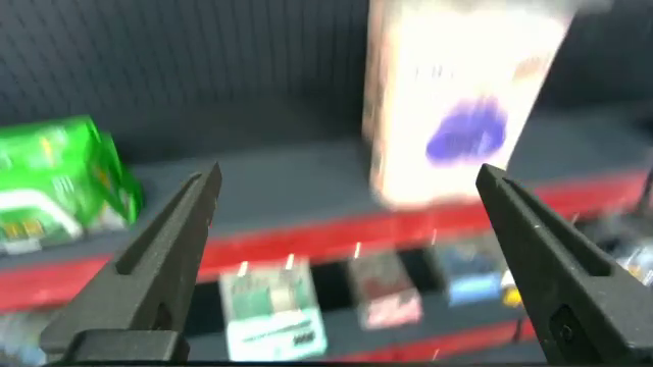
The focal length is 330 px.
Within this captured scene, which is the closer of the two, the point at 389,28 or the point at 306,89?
the point at 389,28

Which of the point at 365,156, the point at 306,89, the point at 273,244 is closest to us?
the point at 273,244

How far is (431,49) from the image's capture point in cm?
25.9

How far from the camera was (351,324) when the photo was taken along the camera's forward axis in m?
0.664

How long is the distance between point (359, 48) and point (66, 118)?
0.463 meters

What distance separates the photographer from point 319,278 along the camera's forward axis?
727mm

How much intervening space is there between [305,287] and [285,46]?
425 millimetres

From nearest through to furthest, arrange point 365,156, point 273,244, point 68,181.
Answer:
point 68,181 < point 273,244 < point 365,156

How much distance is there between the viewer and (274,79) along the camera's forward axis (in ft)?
1.738

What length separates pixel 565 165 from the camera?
0.392 metres

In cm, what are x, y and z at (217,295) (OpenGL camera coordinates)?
(-22.4, -22.5, -69.1)

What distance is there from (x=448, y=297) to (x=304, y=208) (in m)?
0.488

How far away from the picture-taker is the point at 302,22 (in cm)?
49.9

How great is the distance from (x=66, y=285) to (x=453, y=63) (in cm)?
40.0

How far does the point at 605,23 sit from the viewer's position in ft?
1.950

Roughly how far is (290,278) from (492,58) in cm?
49.9

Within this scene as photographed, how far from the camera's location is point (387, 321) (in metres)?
0.653

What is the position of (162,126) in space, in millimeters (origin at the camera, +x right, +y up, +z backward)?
(-233, 85, -478)

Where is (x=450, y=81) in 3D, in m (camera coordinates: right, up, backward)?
(0.102, 0.086, -0.273)

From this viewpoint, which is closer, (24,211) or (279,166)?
(24,211)

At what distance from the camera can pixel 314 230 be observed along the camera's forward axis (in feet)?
1.135

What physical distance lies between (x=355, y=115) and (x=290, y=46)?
5.84 inches

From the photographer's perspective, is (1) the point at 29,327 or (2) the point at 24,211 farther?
(1) the point at 29,327
